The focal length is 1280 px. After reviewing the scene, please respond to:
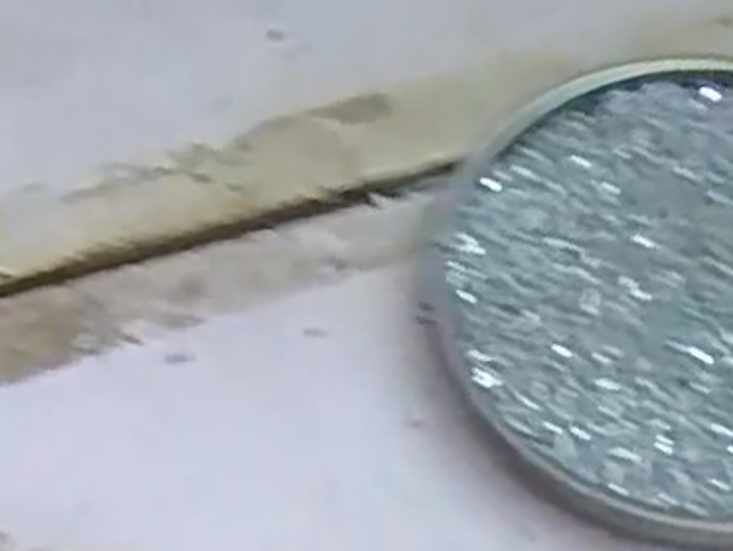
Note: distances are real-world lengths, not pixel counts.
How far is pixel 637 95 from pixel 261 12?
0.388 feet

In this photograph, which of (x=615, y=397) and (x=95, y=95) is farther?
(x=95, y=95)

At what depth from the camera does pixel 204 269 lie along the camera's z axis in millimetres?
359

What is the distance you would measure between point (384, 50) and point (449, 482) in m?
0.139

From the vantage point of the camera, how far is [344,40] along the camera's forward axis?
39.1 centimetres

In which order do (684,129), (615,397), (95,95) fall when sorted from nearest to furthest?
(615,397) → (684,129) → (95,95)

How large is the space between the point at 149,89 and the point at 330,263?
78 mm

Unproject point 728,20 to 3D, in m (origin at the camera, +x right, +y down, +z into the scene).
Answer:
(0.109, -0.077, 0.384)

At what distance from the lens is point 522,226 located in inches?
12.86

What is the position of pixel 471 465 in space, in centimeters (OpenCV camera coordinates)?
(2.7, 4.8, 32.2)

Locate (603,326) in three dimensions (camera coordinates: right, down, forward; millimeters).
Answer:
(60, 13, 318)

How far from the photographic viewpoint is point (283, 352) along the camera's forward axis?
1.132ft

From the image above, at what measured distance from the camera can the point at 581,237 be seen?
1.072ft

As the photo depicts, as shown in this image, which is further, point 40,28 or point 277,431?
point 40,28

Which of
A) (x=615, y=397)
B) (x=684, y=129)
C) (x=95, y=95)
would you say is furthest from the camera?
(x=95, y=95)

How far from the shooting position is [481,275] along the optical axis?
32.2 cm

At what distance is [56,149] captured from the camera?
373 millimetres

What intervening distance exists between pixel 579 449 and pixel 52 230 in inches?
6.30

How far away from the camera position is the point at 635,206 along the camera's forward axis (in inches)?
13.19

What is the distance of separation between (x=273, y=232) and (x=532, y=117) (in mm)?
79

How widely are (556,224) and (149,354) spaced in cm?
11.4

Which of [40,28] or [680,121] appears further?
[40,28]

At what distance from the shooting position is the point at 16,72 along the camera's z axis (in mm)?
391
